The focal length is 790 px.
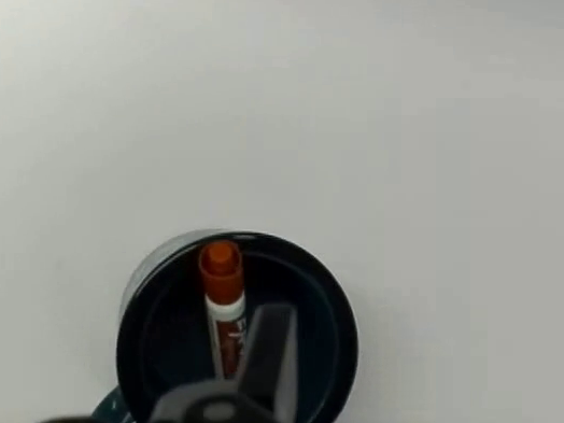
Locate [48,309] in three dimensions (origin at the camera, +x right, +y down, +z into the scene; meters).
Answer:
(-0.117, 0.050, 0.410)

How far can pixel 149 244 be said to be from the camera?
0.420m

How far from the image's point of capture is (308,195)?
0.439m

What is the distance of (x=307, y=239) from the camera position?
43.9 cm

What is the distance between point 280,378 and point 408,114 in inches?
13.34

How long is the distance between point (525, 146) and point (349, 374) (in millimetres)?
204

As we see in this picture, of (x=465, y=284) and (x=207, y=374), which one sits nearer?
(x=207, y=374)

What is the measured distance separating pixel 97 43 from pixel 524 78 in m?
0.244

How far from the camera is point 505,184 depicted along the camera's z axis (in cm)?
46.7

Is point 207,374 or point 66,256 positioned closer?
point 207,374

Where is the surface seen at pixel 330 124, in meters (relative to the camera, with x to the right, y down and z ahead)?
(0.028, -0.048, 0.441)

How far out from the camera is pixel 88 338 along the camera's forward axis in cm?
41.5

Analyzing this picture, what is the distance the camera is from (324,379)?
34.7 centimetres

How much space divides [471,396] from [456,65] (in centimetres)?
19.8

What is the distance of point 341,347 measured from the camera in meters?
0.345

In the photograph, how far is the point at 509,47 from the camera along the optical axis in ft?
1.522

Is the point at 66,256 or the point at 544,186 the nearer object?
the point at 66,256

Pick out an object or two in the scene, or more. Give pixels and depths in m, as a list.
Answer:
- marker (224, 298): 0.337 m
- cup (311, 309): 0.359 m
